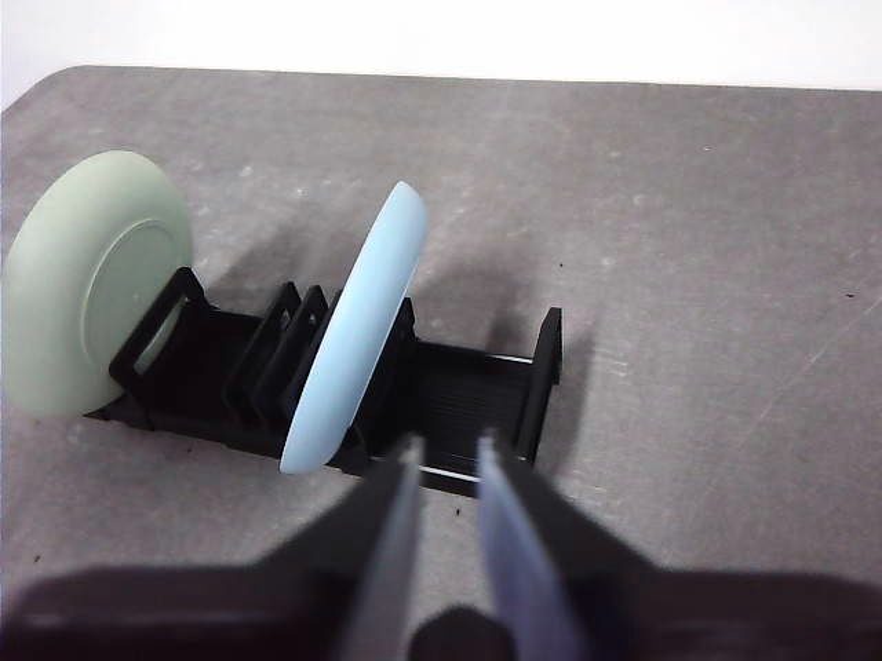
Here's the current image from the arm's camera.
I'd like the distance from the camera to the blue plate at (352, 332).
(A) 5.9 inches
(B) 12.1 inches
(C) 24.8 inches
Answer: B
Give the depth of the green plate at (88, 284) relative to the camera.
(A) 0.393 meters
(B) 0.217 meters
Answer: A
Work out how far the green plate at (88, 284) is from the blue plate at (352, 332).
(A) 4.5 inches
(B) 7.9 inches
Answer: B
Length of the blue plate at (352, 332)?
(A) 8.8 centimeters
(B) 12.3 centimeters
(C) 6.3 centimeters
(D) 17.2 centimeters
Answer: D
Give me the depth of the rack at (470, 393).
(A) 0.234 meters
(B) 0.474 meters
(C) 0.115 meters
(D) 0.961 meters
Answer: B
